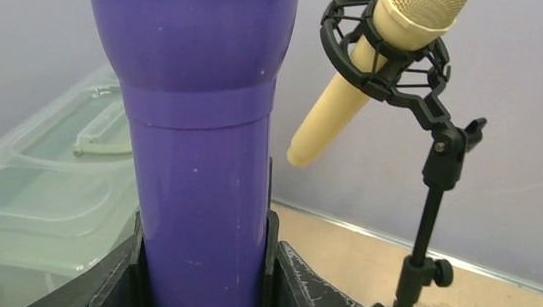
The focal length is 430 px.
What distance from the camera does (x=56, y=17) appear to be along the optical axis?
20.85 inches

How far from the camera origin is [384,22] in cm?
27.7

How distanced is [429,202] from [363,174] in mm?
333

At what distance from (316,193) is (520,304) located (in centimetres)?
30.4

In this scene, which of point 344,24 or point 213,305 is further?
point 344,24

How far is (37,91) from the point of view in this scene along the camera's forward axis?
52.9cm

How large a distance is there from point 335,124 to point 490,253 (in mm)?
363

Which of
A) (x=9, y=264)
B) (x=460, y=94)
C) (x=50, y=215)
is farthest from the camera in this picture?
(x=460, y=94)

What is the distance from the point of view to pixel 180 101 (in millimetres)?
92

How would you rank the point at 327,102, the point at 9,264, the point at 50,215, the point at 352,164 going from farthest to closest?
1. the point at 352,164
2. the point at 327,102
3. the point at 50,215
4. the point at 9,264

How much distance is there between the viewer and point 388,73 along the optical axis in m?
0.291

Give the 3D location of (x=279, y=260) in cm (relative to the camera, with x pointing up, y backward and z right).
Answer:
(-3.0, -12.2, 0.2)

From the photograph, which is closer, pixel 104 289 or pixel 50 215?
pixel 104 289

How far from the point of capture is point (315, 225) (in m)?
0.623

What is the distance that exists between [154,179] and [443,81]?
0.849 ft

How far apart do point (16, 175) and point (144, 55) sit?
0.323 metres

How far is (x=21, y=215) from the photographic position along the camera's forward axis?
0.990 feet

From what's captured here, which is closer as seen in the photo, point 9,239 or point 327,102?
point 9,239

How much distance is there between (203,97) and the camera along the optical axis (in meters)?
0.092

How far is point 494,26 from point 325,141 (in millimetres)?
241

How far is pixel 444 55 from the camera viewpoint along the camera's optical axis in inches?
12.44

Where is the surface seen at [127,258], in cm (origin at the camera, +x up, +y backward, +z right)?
(-2.8, -11.2, -3.9)

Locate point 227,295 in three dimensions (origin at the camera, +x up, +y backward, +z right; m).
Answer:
(-0.038, -0.113, -0.012)
